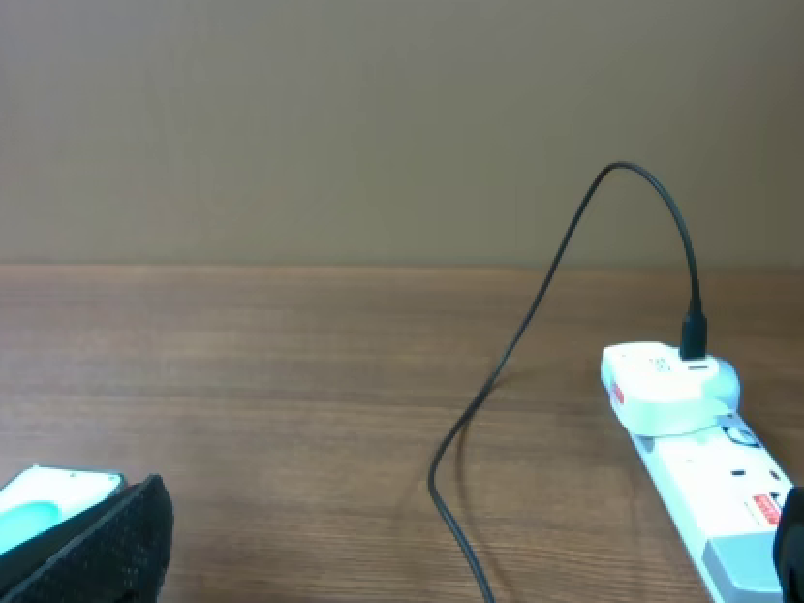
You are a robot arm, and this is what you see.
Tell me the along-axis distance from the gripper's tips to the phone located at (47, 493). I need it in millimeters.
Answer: about 196 millimeters
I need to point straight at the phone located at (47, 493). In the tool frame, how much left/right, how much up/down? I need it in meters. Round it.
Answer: 0.24 meters to the left, 0.18 meters down
